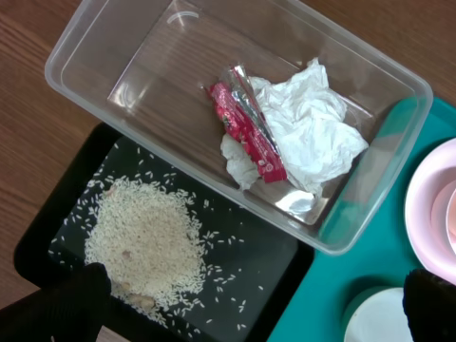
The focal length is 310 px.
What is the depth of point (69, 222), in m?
0.351
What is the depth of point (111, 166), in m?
0.358
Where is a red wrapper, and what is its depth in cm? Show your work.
Pixel: (231, 91)
Opposite edges: (223, 75), (268, 182)
Size in the image = √((268 − 223)² + (182 − 75)²) = 116 px
Real size ≈ 12.2 cm
Depth = focal length × real size / size in the image = 310 × 12.2 / 116 = 32.6 cm
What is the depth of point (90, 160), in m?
0.338
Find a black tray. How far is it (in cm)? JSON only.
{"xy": [273, 257], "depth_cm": 36.4}
